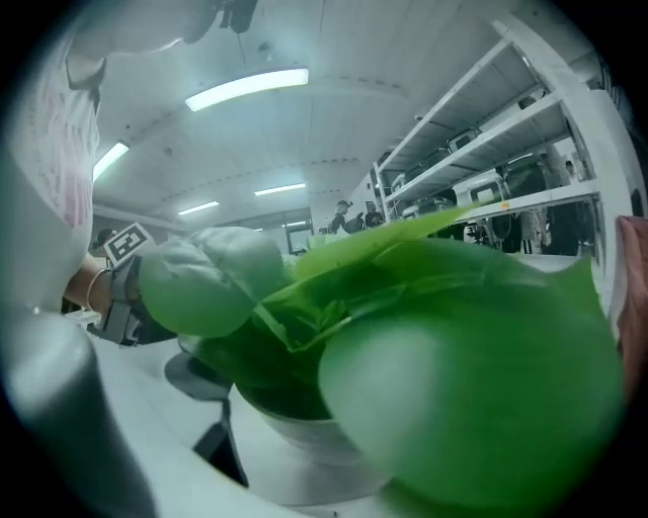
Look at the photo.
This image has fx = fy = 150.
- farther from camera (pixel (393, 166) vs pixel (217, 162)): pixel (217, 162)
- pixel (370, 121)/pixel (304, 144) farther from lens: pixel (304, 144)
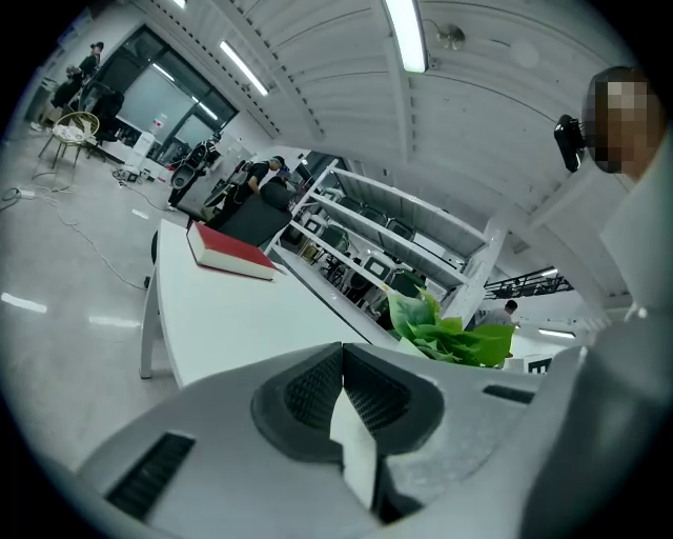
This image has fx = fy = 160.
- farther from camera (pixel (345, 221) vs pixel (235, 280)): pixel (345, 221)
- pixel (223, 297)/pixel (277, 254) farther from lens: pixel (277, 254)
